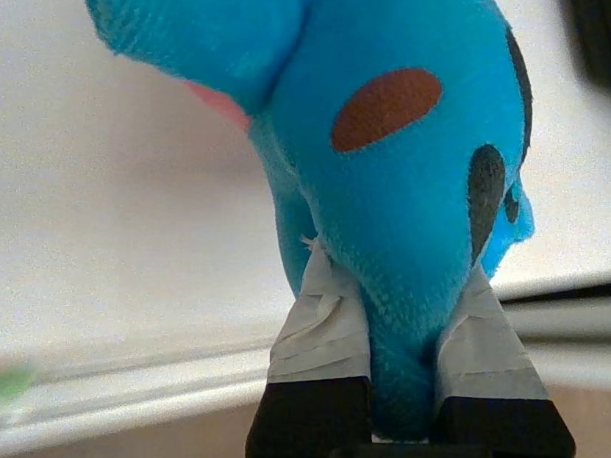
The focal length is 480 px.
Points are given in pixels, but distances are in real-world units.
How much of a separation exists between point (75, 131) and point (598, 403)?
1.174 meters

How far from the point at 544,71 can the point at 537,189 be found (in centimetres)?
9.3

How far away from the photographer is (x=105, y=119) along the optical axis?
21.6cm

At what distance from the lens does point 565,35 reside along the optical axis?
344 mm

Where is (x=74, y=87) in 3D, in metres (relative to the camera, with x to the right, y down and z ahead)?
(-0.098, -0.060, 0.213)

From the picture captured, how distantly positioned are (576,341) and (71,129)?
462 mm

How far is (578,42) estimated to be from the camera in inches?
13.68

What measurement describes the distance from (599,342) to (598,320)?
23 mm

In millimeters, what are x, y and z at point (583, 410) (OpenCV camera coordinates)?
(603, 394, 979)

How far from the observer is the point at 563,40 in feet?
1.122

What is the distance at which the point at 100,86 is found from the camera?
0.709 feet

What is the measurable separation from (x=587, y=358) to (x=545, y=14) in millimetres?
308

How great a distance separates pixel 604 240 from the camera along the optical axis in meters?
0.306

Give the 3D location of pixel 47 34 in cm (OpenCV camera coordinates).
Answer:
(-10.8, -8.2, 21.2)

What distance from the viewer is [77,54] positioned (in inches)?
8.44

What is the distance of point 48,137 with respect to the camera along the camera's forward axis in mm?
209

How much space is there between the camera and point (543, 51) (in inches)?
13.01

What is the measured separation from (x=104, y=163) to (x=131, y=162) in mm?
11

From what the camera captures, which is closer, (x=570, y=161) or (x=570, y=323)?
(x=570, y=161)
